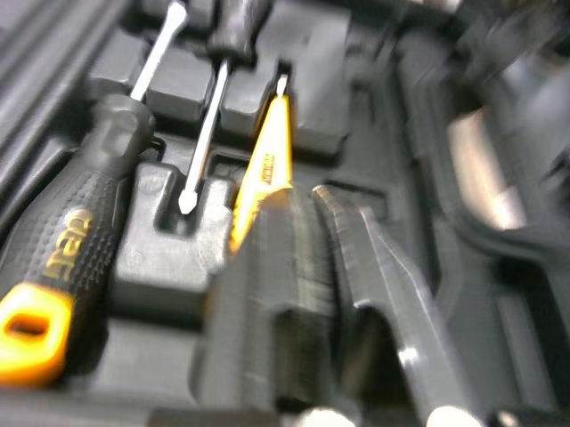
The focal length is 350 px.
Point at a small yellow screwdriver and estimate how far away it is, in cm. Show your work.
Position in the image: (270, 169)
Opposite edges: (250, 160), (291, 175)
Size in pixels = √((291 - 250)² + (175 - 160)²) = 44 px
True size ≈ 1.3 cm
Depth = focal length × true size / size in pixels = 350 × 1.3 / 44 = 10.3 cm
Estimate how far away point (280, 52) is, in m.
0.14
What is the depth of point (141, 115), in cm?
10.0
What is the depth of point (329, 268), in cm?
6.5
